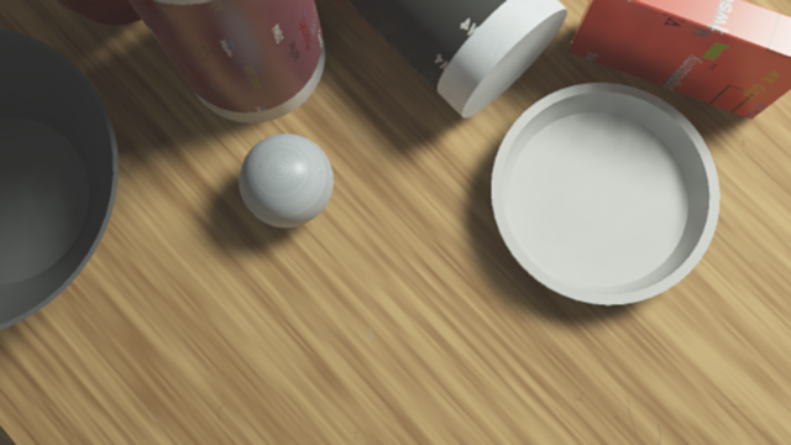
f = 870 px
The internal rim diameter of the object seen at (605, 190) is 3.5 inches.
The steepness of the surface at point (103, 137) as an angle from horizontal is 59°.
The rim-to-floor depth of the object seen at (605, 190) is 0.5 inches.
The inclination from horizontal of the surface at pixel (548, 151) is 0°.
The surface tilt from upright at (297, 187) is 60°.
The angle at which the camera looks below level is 79°.
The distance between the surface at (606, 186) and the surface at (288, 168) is 5.5 inches.
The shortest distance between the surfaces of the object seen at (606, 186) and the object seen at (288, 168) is 2.7 inches.
